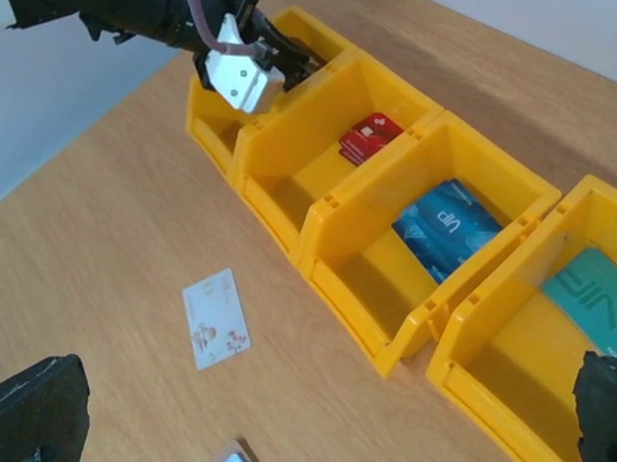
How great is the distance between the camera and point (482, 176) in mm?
430

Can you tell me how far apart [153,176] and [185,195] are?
60 millimetres

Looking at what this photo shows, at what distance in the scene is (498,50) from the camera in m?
0.539

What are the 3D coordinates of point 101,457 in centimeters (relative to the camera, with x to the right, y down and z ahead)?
(-17.8, 19.4, 47.4)

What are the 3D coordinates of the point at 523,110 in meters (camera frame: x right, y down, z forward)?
(0.206, -0.116, 0.495)

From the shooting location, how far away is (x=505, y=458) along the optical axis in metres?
0.369

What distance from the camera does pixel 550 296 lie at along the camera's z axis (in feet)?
1.319

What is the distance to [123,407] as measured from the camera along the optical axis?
48.9cm

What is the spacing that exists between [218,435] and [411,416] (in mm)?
159

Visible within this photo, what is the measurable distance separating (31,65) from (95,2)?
0.368 m

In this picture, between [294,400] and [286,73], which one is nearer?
[294,400]

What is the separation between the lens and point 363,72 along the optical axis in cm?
50.6

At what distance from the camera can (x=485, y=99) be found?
1.695 ft

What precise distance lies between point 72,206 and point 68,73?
205mm

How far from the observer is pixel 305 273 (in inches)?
17.68

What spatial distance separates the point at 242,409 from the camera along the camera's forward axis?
45.1 centimetres

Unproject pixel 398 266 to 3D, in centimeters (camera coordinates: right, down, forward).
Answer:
(7.8, 3.0, 45.8)

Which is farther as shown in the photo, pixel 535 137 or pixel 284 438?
pixel 535 137

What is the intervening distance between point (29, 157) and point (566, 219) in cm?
70.6

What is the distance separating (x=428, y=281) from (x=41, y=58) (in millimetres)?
578

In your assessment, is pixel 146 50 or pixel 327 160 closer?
pixel 327 160

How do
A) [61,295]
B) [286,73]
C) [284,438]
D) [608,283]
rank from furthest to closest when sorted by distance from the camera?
[61,295]
[286,73]
[284,438]
[608,283]

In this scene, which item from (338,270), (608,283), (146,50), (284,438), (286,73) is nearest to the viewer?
(608,283)
